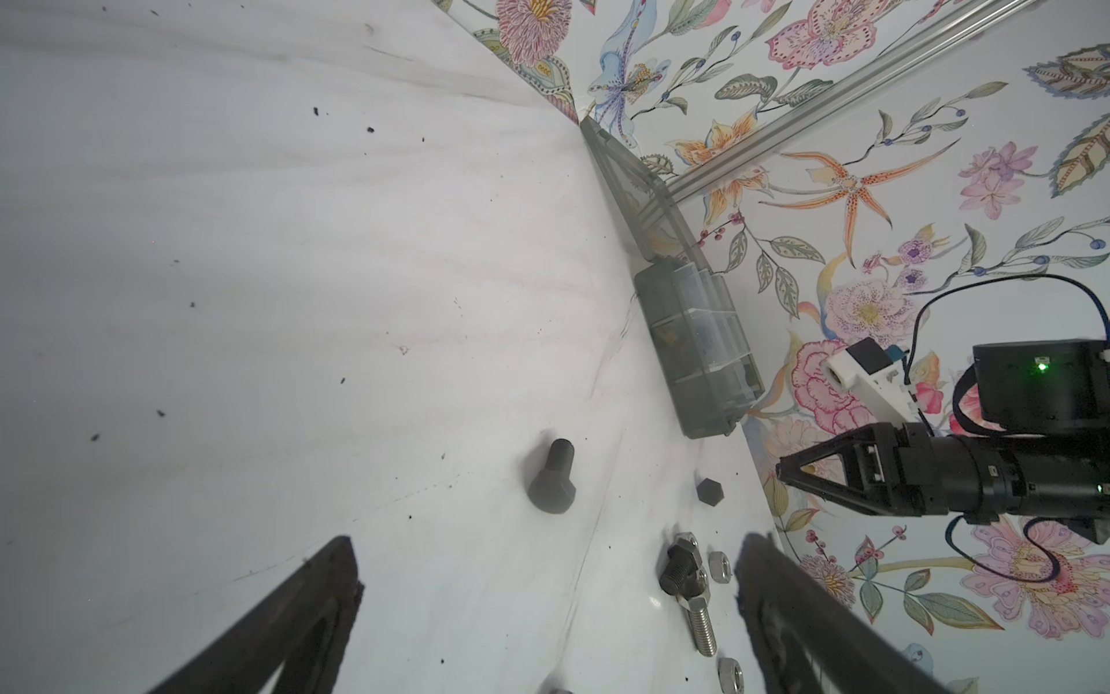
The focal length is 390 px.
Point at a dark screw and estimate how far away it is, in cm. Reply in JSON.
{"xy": [552, 490], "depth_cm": 21.8}
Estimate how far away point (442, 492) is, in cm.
18.3
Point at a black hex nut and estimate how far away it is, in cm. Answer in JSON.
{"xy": [711, 493], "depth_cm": 41.6}
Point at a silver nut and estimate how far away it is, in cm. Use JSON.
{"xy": [718, 560], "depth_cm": 38.8}
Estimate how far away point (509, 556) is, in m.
0.202
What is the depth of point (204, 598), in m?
0.113
